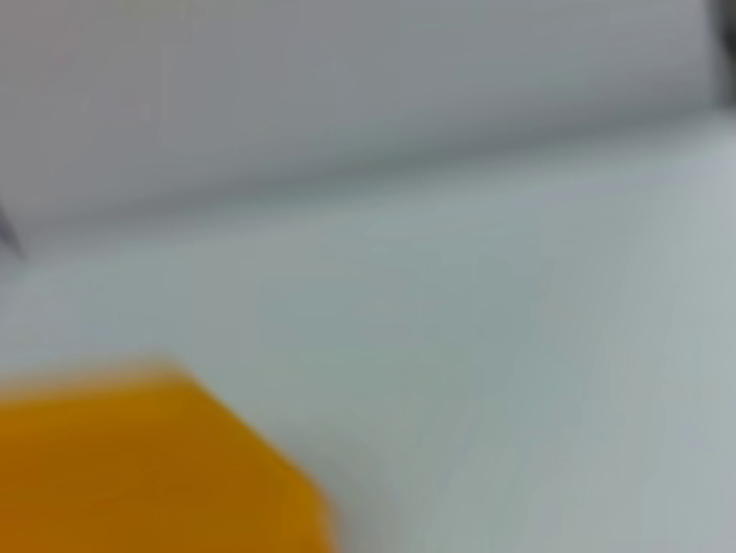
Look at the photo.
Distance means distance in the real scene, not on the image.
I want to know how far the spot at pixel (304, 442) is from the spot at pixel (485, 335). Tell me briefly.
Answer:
About 91 millimetres apart.
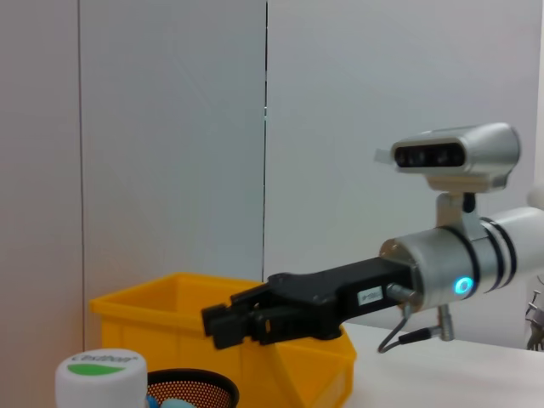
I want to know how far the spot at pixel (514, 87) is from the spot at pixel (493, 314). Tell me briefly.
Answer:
About 322 millimetres apart.
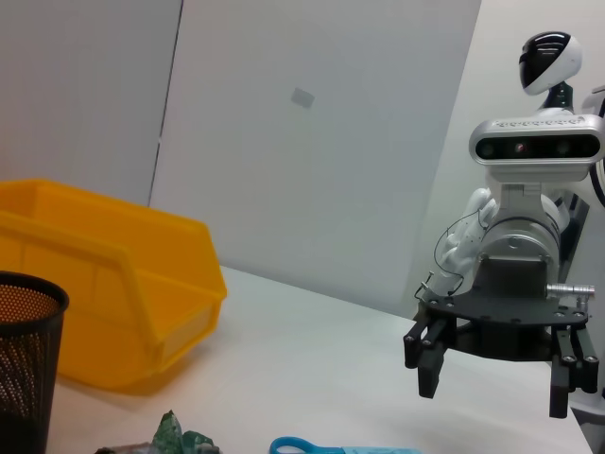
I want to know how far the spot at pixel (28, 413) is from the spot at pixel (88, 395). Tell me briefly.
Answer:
About 120 millimetres apart.
